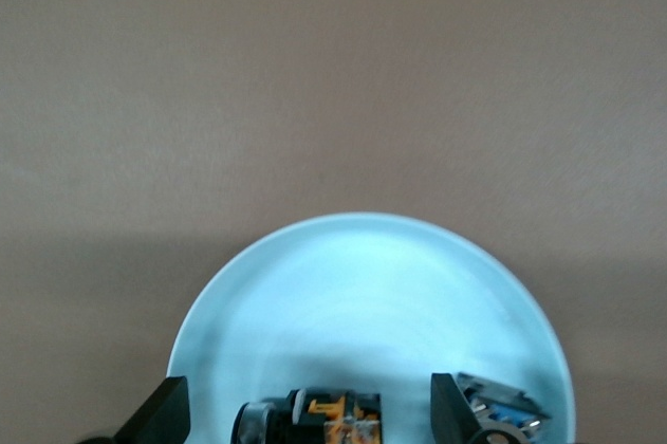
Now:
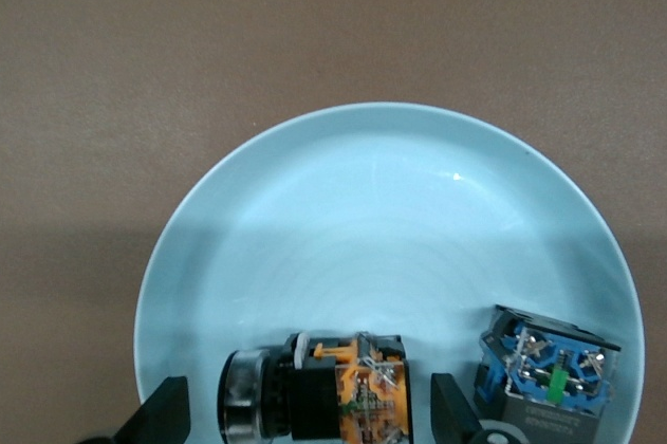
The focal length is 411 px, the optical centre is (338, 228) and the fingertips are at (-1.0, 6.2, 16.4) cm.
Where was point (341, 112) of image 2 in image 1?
[338, 218]
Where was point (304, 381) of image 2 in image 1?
[299, 434]
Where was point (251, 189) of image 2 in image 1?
[262, 271]
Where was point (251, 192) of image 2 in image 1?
[262, 273]
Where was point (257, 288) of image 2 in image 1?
[264, 349]
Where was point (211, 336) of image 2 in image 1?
[226, 388]
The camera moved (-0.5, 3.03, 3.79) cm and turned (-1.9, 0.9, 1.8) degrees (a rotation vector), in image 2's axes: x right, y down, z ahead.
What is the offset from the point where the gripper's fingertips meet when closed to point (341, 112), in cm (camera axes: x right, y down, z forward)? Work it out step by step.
Same point in image 1: (338, 218)
Lens distortion: small
Corrected for the turn = (338, 218) rotated by (1.9, -0.9, -1.8) degrees = (331, 204)
Parallax in y = 204 - 112 = 92 px
Pixels from centre = 204 - 228 = -24 px
Depth = (focal length * move down - pixels from centre * move ahead) / parallax = (411 * 3.03 - (-24) * 3.79) / 92 = (1245.33 - (-90.96)) / 92 = 1336.29 / 92 = 14.5 cm
Right of the camera = (x - centre x) * depth / focal length = (341 - 338) * 14.5 / 411 = 0.1 cm
Down from the camera = (y - centre y) * depth / focal length = (112 - 228) * 14.5 / 411 = -4.1 cm
Offset = (right, down, depth) - fingertips = (0.1, -4.1, 14.5) - (-1.0, 6.2, 16.4) = (1.1, -10.3, -1.9) cm
Between the fingers? no
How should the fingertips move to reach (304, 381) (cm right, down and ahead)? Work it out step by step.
Same point in image 1: (299, 434)
Lens distortion: small
Corrected for the turn = (299, 434) rotated by (1.9, -0.9, -1.8) degrees = (299, 419)
Parallax in y = 419 - 381 = 38 px
Pixels from centre = 419 - 228 = 191 px
Depth = (focal length * move down - pixels from centre * move ahead) / parallax = (411 * 3.03 - 191 * 3.79) / 38 = (1245.33 - 723.89) / 38 = 521.44 / 38 = 13.7 cm
Right of the camera = (x - centre x) * depth / focal length = (304 - 338) * 13.7 / 411 = -1.1 cm
Down from the camera = (y - centre y) * depth / focal length = (381 - 228) * 13.7 / 411 = 5.1 cm
Offset = (right, down, depth) - fingertips = (-1.1, 5.1, 13.7) - (-1.0, 6.2, 16.4) = (-0.1, -1.1, -2.7) cm
Between the fingers? maybe
